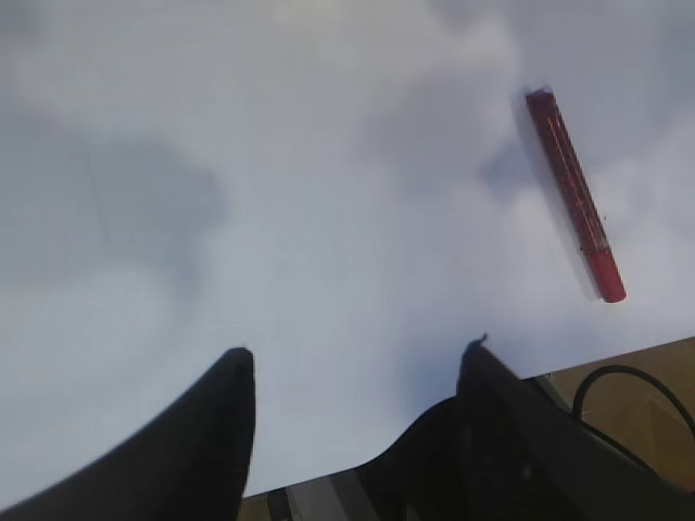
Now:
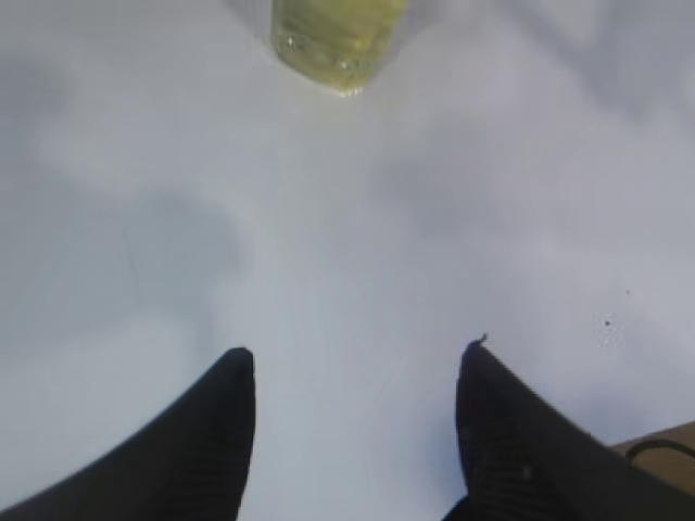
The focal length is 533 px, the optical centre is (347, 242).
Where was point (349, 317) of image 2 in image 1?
[321, 234]
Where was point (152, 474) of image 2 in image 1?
on the gripper
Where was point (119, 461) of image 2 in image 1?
on the gripper
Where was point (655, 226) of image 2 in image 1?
[638, 153]
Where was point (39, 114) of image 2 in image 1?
out of view
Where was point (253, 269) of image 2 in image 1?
[221, 180]
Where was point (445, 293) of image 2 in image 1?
[422, 214]
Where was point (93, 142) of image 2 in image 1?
[43, 30]
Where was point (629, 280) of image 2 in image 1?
[607, 207]
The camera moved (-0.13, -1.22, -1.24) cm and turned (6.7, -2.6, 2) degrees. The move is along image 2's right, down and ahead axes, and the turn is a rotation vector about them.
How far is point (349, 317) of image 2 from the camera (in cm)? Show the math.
Same point in image 1: (321, 234)
Lens distortion: small
Without the rotation = (321, 234) rotated by (-6.7, 2.6, -2) degrees = (346, 297)
Disparity in y = 297 − 317 = -20 px
Pixels from centre = 297 − 242 = 55 px
Depth = (focal length × move down − pixels from centre × move ahead) / disparity = (533 × (-1.22) − 55 × (-1.24)) / (-20) = (-650.26 − (-68.2)) / (-20) = -582.06 / (-20) = 29.1 cm
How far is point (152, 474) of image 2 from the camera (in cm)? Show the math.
Same point in image 1: it moves with the camera, so can't triangulate
Estimated depth ≈ 7.2 cm
